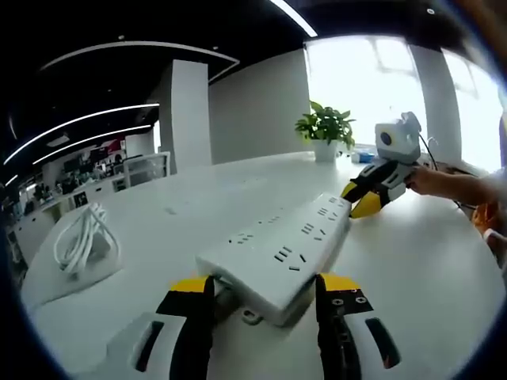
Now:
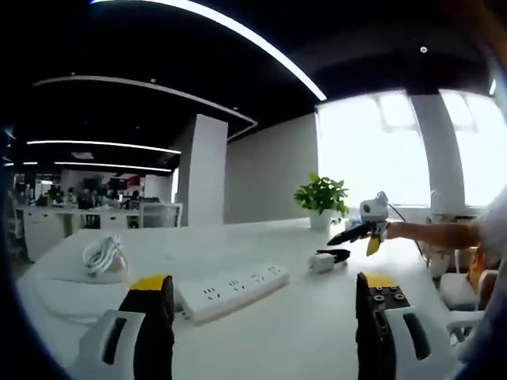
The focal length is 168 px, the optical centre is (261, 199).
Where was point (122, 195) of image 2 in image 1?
[105, 165]
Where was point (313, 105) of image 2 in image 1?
[301, 41]
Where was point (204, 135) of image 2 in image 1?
[183, 81]
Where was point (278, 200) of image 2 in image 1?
[268, 137]
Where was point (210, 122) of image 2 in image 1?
[188, 66]
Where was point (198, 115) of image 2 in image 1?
[174, 61]
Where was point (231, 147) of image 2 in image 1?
[213, 89]
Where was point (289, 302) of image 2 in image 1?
[375, 244]
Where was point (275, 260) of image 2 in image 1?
[309, 192]
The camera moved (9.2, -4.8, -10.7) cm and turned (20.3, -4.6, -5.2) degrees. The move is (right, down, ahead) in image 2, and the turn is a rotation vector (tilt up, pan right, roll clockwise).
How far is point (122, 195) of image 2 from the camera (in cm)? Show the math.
In image 1: (105, 165)
Lens distortion: too large to triangulate
Estimated depth ≈ 359.8 cm
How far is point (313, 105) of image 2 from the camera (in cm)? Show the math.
In image 1: (301, 41)
Lens distortion: too large to triangulate
Estimated depth ≈ 253.9 cm
